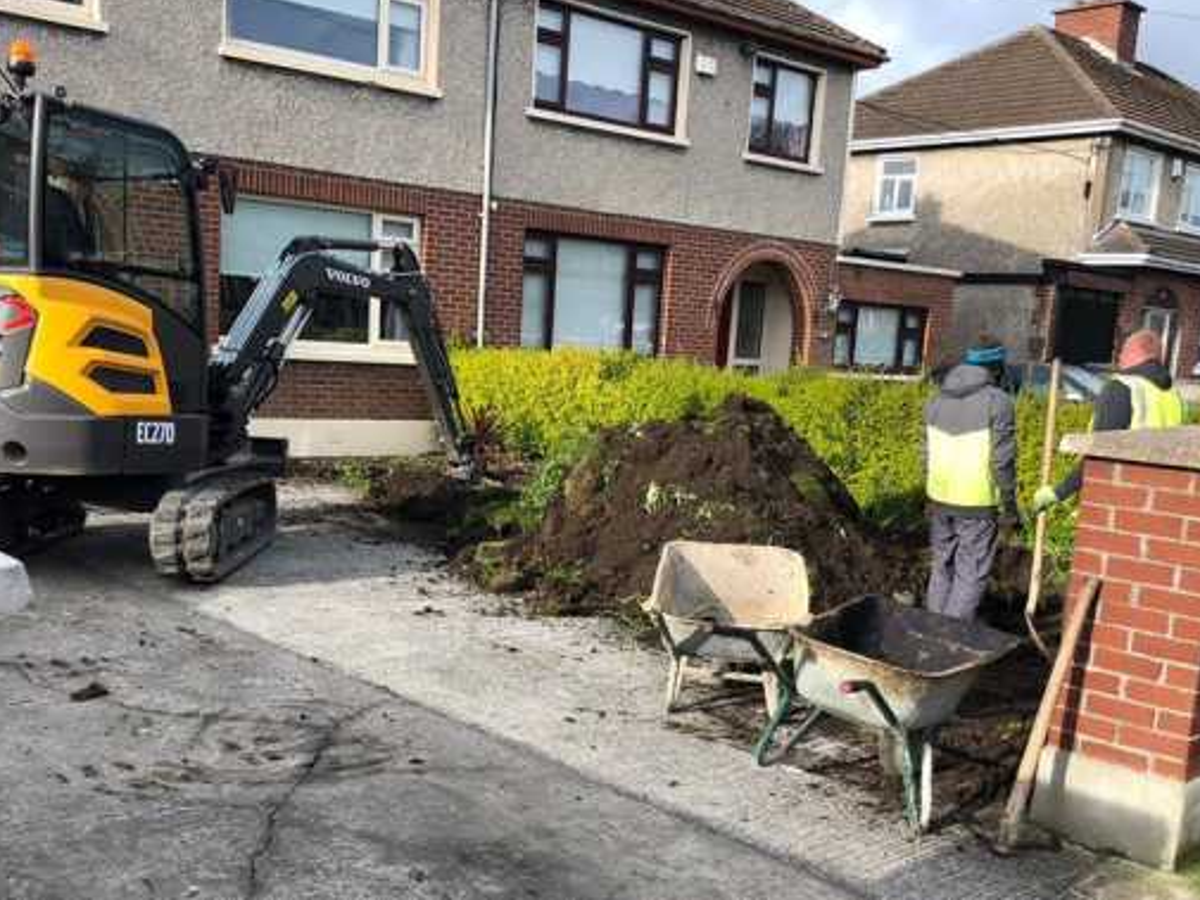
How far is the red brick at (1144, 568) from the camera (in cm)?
418.4
